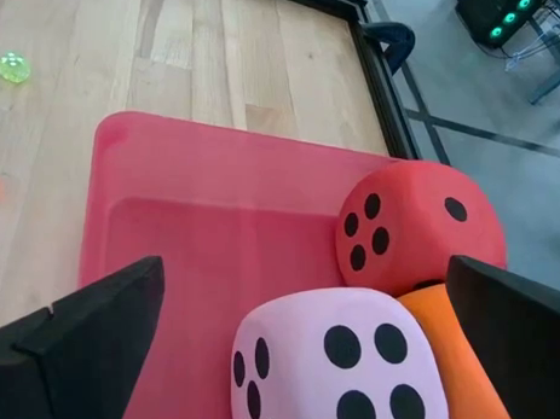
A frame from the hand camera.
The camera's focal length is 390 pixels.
the red die at [409, 221] approach depth from the jaw tips: 12 centimetres
planar fingertip move to the pale pink die at [330, 353]: Right by 1 centimetre, then down by 6 centimetres
planar fingertip move to the orange die at [457, 361]: Right by 8 centimetres, then down by 8 centimetres
end effector lateral offset to the red die at [409, 221]: Right by 7 centimetres
forward reach from the fingertips to the orange die at [457, 361]: 6 centimetres
